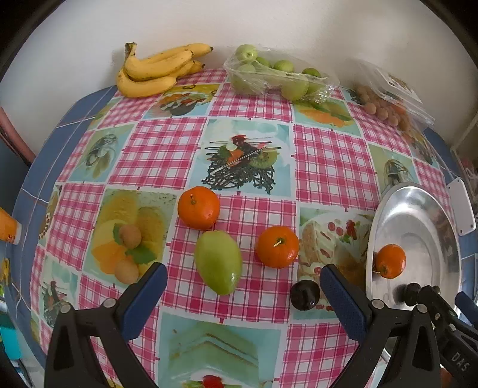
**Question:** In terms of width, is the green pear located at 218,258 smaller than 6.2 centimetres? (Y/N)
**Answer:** Y.

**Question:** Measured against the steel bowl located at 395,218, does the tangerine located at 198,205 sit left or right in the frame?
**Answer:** Left.

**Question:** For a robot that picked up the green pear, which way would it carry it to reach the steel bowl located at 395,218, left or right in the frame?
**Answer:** Right.

